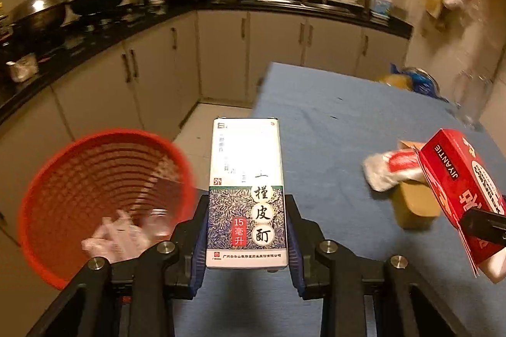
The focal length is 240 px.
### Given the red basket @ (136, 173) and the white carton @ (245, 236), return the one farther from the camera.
red basket

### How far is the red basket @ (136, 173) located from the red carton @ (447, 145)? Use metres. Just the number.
0.345

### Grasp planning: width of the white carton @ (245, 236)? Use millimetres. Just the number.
33

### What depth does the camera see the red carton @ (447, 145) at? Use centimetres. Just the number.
12.3

